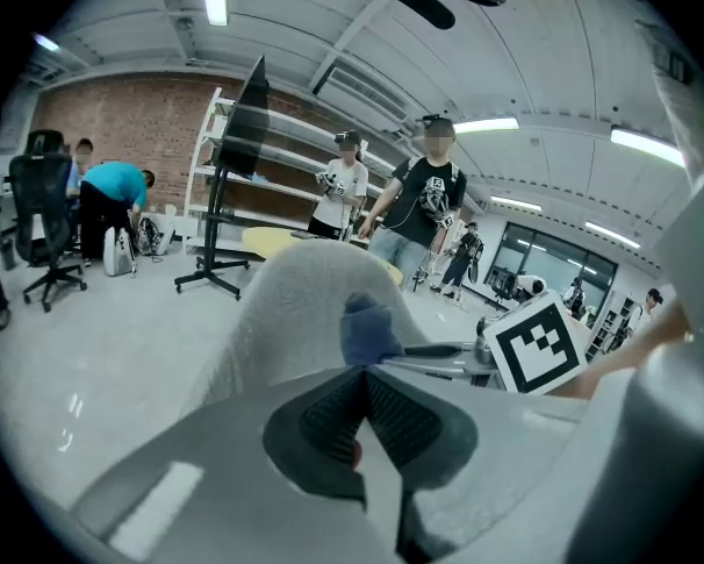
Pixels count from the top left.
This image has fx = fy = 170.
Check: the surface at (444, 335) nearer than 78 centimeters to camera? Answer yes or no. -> No
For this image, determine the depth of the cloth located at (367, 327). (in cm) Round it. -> About 19 centimeters
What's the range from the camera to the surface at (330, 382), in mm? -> About 81 millimeters
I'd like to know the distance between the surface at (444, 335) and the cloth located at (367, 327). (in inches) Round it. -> About 74 inches
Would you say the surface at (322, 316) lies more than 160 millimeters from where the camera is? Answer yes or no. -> Yes
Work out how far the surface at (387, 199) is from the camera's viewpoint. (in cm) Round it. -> About 111 centimeters
